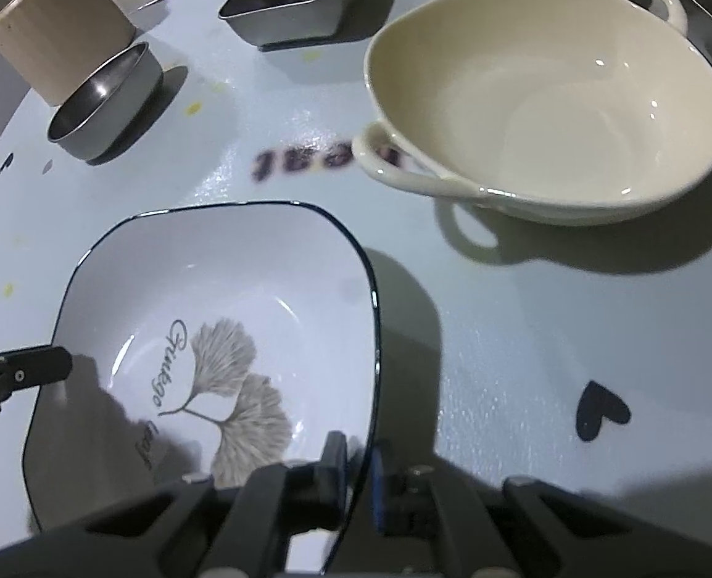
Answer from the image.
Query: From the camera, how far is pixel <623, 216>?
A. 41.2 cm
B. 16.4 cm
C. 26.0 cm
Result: B.
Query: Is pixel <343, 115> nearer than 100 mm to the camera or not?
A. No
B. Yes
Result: A.
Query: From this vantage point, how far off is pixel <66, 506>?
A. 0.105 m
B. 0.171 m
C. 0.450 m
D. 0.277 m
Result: B.
